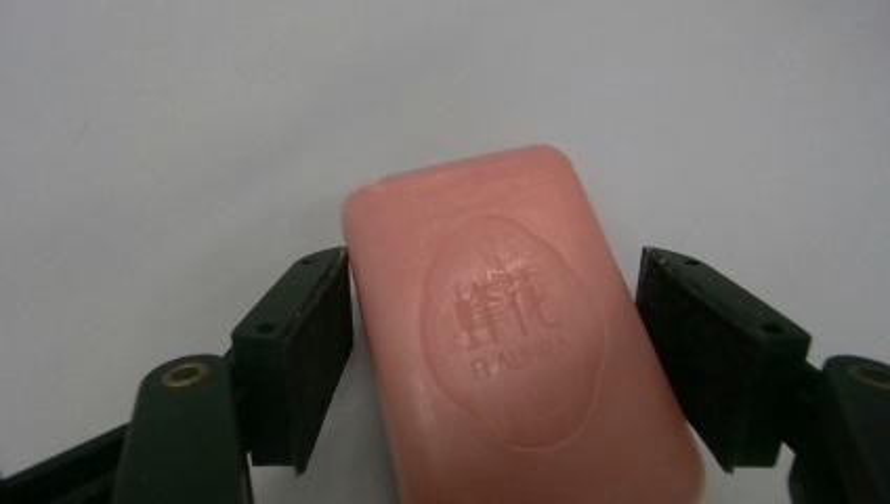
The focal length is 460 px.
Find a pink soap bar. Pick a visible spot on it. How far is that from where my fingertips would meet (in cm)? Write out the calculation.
Where the fingertips would meet: at (484, 282), depth ~ 11.4 cm
Pink soap bar: at (532, 414), depth ~ 7.8 cm
Ahead = object depth - fingertip depth = 7.8 - 11.4 = -3.6 cm
Right of the fingertips ~ 0.5 cm
Down from the fingertips ~ 2.0 cm
Total distance = sqrt(ahead**2 + right**2 + down**2) = sqrt((-3.6)**2 + 0.5**2 + 2.0**2) = 4.1 cm
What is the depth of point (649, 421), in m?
0.08
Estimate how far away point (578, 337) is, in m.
0.08
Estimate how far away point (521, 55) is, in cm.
14.6
